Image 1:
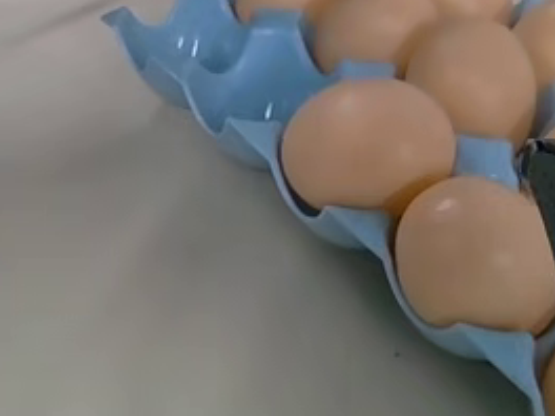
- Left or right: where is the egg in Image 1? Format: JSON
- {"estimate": "right"}
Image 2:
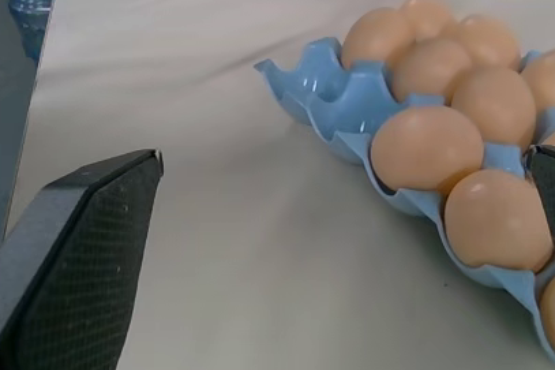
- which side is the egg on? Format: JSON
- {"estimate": "right"}
